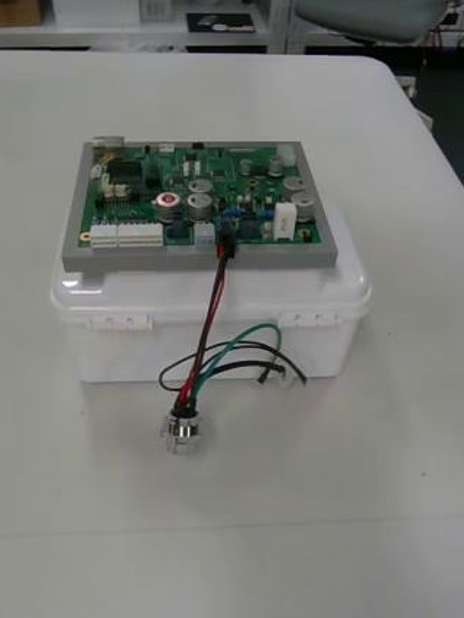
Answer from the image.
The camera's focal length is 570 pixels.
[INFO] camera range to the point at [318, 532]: 41 centimetres.
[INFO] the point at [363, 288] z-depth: 45 centimetres.
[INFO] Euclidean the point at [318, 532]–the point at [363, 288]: 19 centimetres.
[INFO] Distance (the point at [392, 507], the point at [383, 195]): 45 centimetres.
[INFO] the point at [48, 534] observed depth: 39 centimetres.
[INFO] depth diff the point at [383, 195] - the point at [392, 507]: 33 centimetres.
